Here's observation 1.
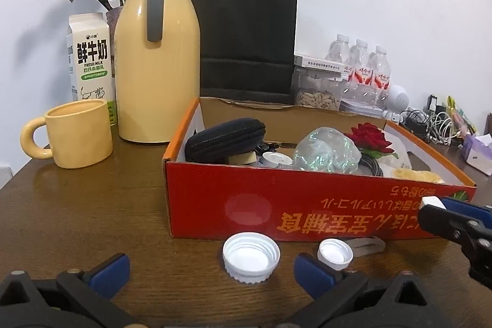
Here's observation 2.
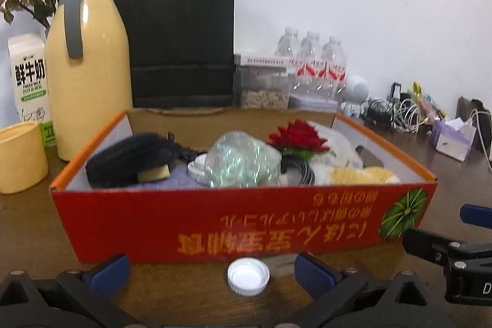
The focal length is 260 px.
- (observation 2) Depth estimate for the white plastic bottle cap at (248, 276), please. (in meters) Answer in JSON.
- {"value_m": 0.175}
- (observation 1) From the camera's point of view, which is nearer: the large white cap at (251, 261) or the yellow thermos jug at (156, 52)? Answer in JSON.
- {"value": "large white cap"}
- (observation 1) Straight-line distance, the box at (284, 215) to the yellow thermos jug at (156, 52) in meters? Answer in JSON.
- {"value_m": 0.278}
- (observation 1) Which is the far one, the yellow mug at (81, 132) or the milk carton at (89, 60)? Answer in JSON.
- {"value": "milk carton"}
